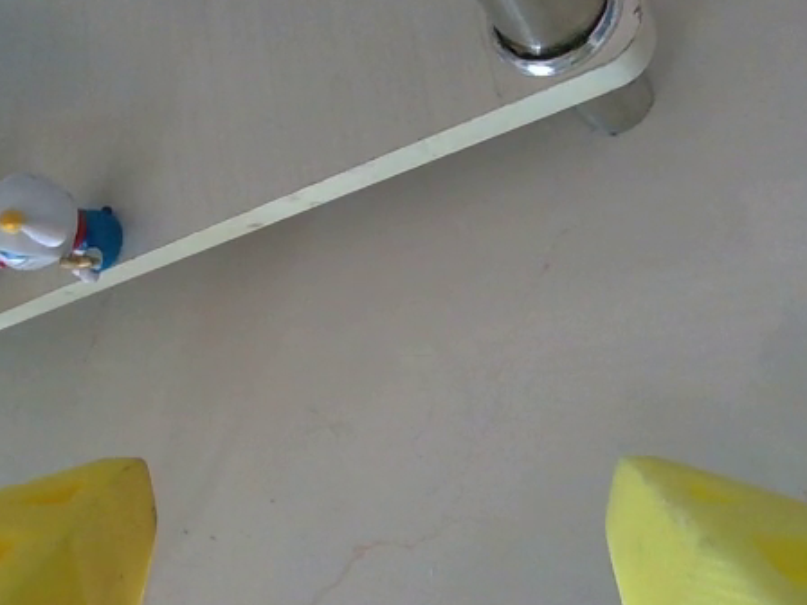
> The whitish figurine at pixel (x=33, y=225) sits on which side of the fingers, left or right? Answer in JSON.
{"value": "left"}
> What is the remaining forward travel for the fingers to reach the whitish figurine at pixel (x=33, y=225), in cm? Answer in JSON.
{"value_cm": 10.8}
